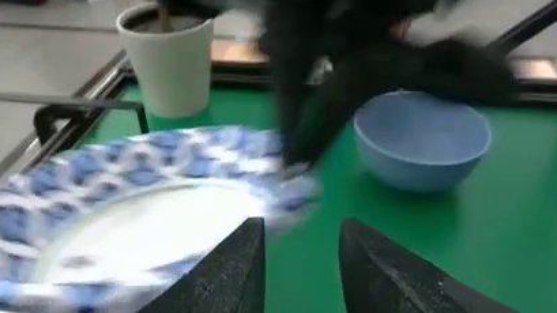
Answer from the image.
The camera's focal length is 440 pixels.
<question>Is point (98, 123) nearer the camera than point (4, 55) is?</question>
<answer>yes</answer>
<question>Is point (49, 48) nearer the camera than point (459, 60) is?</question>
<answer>no</answer>
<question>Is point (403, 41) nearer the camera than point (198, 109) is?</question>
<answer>yes</answer>
